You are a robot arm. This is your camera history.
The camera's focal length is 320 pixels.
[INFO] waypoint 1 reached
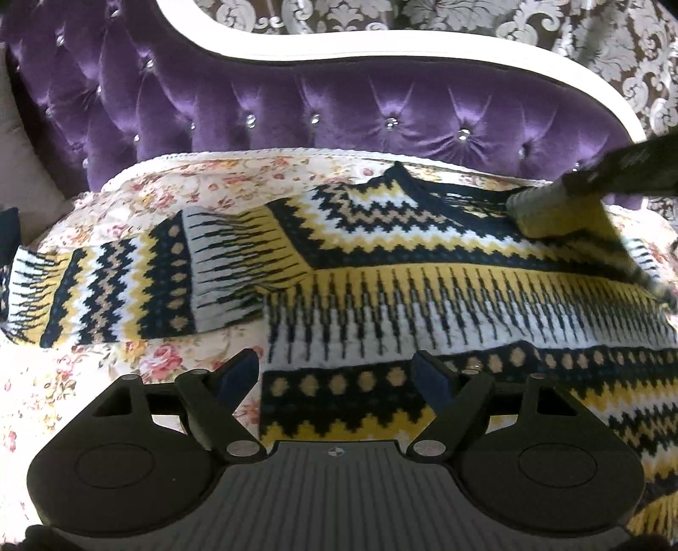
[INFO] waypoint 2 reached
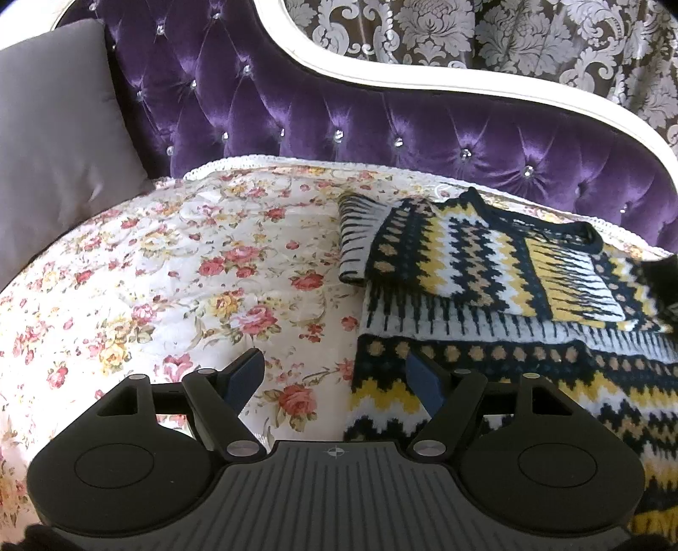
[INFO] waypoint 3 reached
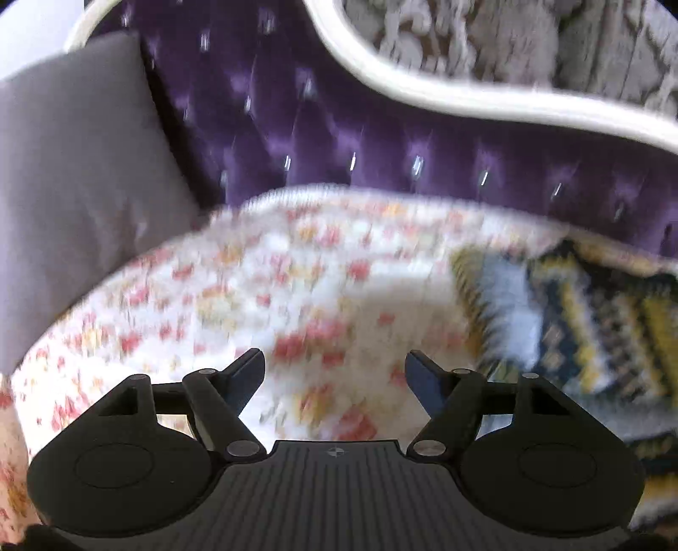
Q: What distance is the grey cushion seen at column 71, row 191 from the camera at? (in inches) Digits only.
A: 9.5
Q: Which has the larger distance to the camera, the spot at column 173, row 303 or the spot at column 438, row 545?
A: spot at column 173, row 303
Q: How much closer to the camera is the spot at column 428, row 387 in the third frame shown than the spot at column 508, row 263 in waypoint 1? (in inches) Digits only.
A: 5.1
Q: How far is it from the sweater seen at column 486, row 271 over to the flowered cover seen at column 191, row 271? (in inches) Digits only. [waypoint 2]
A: 9.5
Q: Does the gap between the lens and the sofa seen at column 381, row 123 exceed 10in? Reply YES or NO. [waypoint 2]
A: YES
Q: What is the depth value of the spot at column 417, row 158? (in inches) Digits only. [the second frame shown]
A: 16.2
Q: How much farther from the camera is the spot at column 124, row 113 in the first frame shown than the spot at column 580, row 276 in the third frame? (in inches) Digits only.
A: 3.9
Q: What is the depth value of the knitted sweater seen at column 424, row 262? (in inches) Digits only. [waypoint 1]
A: 9.4
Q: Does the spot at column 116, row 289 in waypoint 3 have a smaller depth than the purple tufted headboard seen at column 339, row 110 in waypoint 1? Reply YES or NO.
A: YES
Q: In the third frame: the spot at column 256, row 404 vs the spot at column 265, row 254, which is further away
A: spot at column 265, row 254
